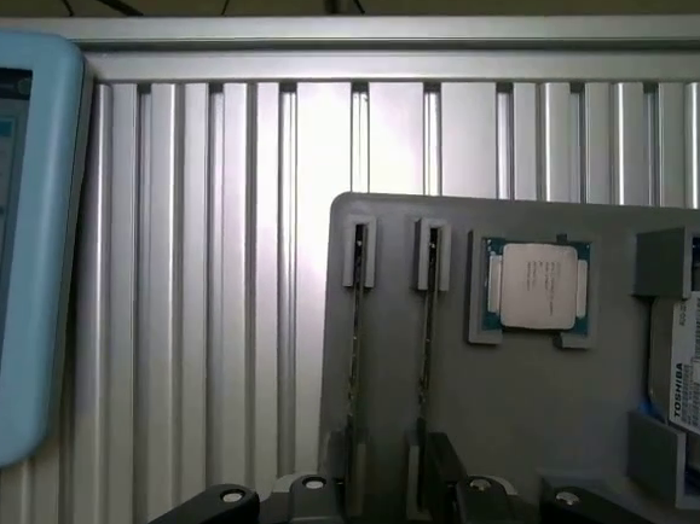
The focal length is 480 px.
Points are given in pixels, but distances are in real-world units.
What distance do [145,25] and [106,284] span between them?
145mm

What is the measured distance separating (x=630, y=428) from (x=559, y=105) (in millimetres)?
176

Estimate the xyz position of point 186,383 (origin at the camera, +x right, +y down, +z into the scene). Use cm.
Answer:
(-8.9, 6.6, 25.8)

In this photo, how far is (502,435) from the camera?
0.247 metres

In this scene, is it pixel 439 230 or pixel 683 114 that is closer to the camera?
pixel 439 230

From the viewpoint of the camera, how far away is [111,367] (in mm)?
258

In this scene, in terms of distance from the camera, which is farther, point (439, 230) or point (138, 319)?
point (138, 319)

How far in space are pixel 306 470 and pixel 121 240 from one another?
16.1 centimetres

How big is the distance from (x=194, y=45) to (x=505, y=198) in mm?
192

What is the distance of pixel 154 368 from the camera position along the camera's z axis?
0.258m

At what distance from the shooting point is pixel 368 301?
25.0cm

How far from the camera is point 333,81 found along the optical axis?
0.869 feet

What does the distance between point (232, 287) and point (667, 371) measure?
0.223m

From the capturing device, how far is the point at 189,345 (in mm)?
259

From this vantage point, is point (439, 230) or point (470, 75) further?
point (470, 75)

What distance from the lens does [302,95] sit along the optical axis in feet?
0.862

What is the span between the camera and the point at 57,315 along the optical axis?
230 mm

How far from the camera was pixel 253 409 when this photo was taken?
0.257 m

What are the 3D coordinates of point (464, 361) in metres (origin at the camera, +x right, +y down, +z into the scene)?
(0.060, 0.052, 0.249)

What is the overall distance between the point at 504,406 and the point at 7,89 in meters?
0.296

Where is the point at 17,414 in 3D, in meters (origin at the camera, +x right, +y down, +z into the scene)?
(-0.156, 0.072, 0.220)
